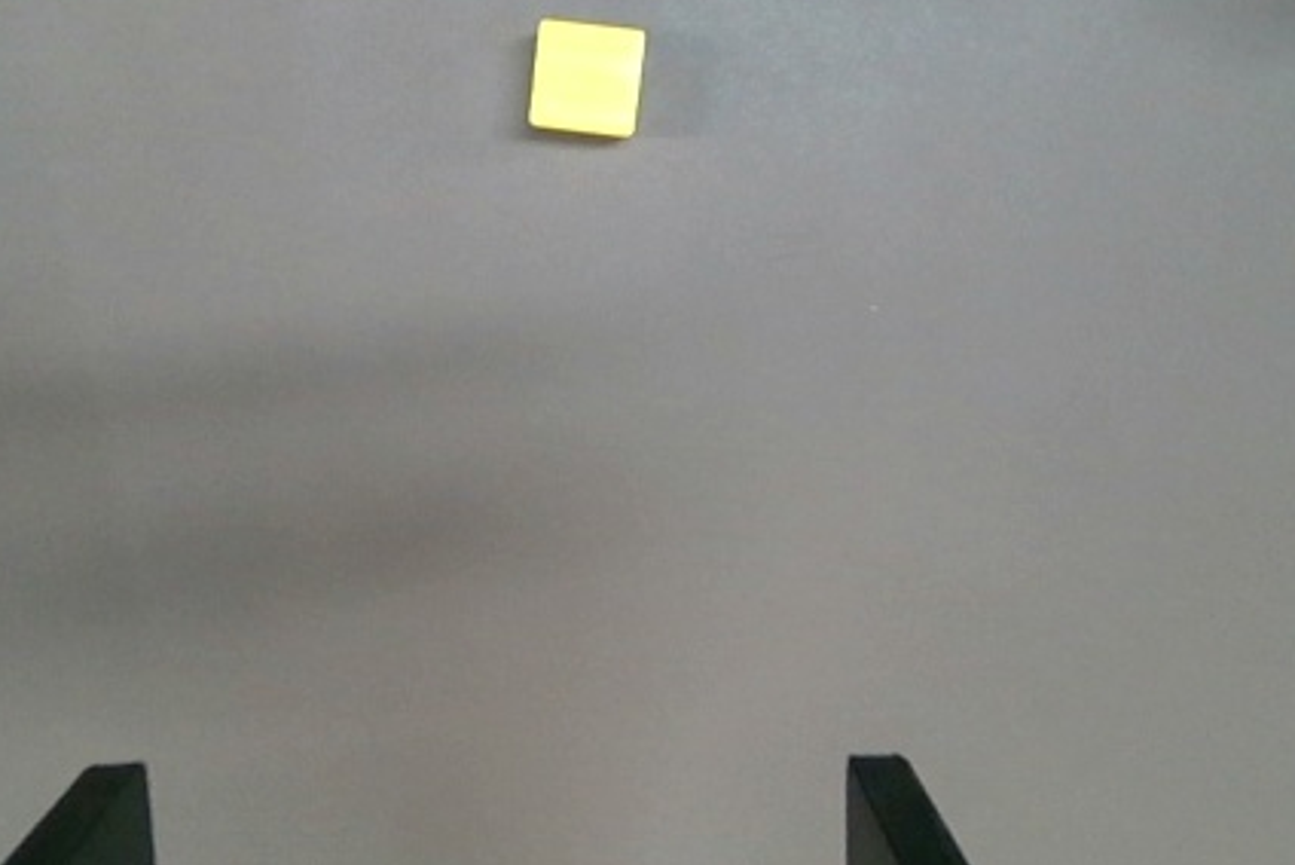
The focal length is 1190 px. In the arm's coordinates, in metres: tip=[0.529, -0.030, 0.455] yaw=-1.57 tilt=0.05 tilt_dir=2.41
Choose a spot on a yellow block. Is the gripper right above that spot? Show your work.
Yellow block: pixel (581, 84)
Going straight down, the gripper lands at: (575, 334)
Error right in the image ~ 0.005 m
Error up in the image ~ 0.124 m
Image right, in the arm's axes = (cos(yaw), sin(yaw)) = (cos(-1.57), sin(-1.57)) = (0.001, -1.000)
Image up, in the arm's axes = (-sin(yaw), cos(yaw)) = (1.000, 0.001)
Move = error right * image right + error up * image up = 0.005 * (0.001, -1.000) + 0.124 * (1.000, 0.001) = (0.124, -0.005) m
Goal = tip + move = (0.529, -0.030) + (0.124, -0.005) = (0.653, -0.035) m
Length of the move = sqrt(0.124**2 + (-0.005)**2) = 0.124 m
Lined up (within 0.02 m)? 0.124 >= 0.02, so no
